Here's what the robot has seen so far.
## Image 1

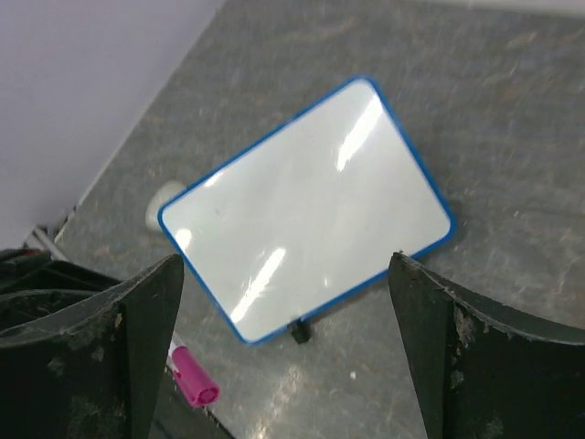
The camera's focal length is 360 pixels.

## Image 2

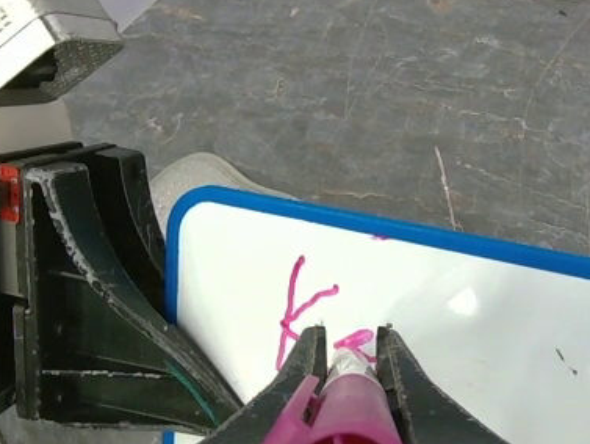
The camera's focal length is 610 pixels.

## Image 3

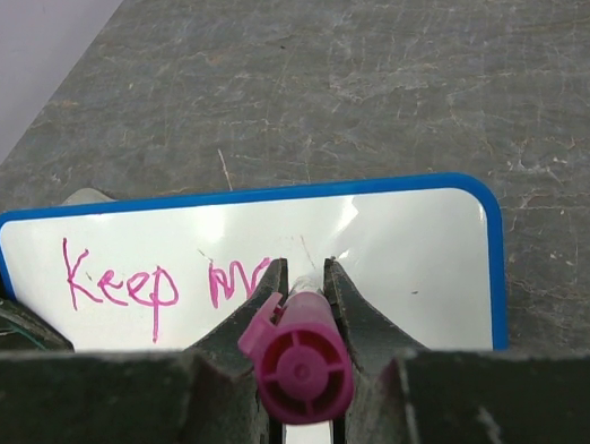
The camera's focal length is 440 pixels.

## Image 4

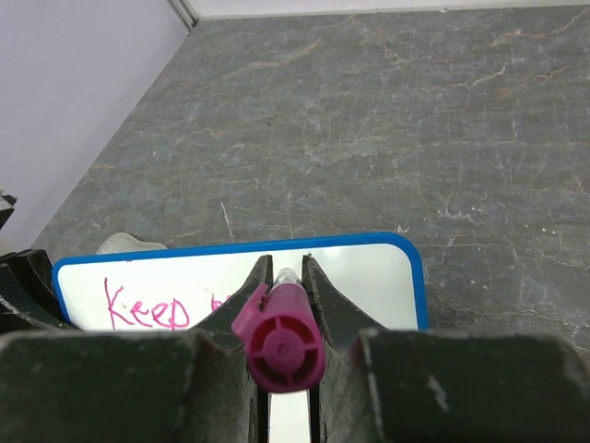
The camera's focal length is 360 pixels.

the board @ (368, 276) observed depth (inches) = 8.5
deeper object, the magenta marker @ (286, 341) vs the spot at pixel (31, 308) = spot at pixel (31, 308)
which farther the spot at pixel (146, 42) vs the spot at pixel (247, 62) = spot at pixel (146, 42)
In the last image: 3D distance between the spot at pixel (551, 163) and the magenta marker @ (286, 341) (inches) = 14.6
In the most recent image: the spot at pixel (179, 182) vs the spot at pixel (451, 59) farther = spot at pixel (179, 182)
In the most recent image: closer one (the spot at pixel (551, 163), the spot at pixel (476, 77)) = spot at pixel (551, 163)
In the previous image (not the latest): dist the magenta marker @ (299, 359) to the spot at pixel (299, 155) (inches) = 13.8
